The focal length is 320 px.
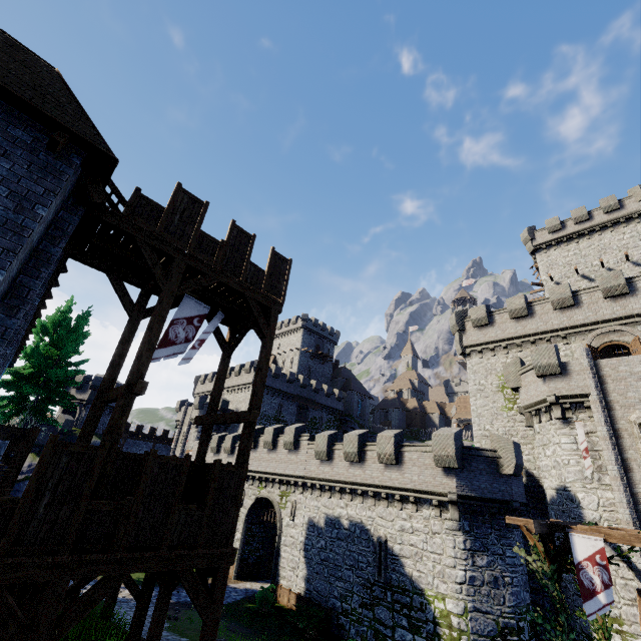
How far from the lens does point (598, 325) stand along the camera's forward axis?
22484mm

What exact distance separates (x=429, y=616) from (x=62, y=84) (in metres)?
26.0

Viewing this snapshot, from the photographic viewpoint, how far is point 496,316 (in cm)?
2764

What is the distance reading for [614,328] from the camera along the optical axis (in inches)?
861

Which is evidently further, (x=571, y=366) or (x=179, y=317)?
(x=571, y=366)

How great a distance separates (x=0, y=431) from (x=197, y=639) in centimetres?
1785

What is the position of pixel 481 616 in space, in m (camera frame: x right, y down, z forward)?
(7.90, 14.55, 15.76)

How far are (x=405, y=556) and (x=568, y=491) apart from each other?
394 inches

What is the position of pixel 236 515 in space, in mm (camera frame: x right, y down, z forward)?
(-2434, 5670, 9328)

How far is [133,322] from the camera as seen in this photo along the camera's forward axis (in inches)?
448

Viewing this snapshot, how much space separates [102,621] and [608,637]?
19.1m

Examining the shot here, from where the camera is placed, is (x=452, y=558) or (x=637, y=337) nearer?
(x=452, y=558)

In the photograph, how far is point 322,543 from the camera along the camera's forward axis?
22.8m

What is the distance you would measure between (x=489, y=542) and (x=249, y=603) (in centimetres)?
1709

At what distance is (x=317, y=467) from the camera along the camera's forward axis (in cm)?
2511

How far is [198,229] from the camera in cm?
1070

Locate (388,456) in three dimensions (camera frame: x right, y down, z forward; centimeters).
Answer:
(440, 883, 2084)

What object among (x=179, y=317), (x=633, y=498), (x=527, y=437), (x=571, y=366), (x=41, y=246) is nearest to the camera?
(x=41, y=246)

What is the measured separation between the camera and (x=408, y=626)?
56.3 ft

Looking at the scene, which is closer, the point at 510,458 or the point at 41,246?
the point at 41,246

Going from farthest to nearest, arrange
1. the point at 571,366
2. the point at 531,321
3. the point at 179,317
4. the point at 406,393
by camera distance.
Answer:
the point at 406,393 → the point at 531,321 → the point at 571,366 → the point at 179,317

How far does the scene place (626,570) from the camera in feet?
50.3

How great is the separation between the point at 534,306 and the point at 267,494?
27.4 meters
